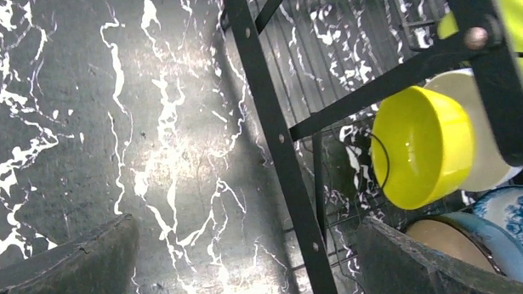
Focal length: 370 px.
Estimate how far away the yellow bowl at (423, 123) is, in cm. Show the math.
Real size ≈ 10.6 cm
Opposite edges: (373, 168), (470, 120)
Size in the image = sqrt((470 - 373)^2 + (168 - 120)^2) = 108 px
Depth = focal length * real size / size in the image = 370 * 10.6 / 108 = 36.3 cm
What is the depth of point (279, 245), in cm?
35.7
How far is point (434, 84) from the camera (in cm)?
35.9
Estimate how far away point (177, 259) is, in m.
0.33
